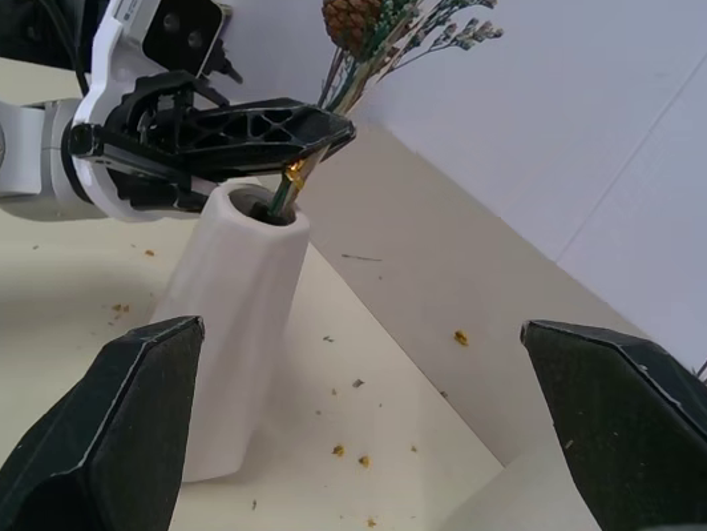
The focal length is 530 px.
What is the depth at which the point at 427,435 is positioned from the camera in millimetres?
404

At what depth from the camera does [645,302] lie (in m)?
0.658

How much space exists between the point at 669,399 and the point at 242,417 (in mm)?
206

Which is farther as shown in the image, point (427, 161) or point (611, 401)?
point (427, 161)

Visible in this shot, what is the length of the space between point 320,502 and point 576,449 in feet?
0.844

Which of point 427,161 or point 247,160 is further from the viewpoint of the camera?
point 427,161

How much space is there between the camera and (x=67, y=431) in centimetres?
5.9

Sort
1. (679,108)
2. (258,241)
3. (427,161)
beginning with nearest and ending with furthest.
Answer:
(258,241), (679,108), (427,161)

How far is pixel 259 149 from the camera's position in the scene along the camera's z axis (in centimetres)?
21.0

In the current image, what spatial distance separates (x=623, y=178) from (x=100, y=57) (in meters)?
0.641

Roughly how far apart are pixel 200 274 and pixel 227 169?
0.155 ft

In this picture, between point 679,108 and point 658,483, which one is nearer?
point 658,483

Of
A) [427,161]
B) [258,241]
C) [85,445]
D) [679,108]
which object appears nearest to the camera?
[85,445]

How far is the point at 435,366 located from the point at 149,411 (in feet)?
1.414

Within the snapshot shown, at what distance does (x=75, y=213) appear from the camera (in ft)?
0.850

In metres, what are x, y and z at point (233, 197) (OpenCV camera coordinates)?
(-0.048, -0.027, 0.207)

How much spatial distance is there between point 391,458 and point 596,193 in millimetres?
498

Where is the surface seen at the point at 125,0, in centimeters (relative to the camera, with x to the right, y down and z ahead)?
(-9.9, -11.5, 22.3)

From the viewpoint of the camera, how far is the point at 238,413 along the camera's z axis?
24.2 cm

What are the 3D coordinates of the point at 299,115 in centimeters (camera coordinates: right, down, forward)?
(-2.1, -5.9, 20.6)

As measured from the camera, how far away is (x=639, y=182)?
2.190 ft

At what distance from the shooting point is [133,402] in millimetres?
66

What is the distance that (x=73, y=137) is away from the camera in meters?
0.209
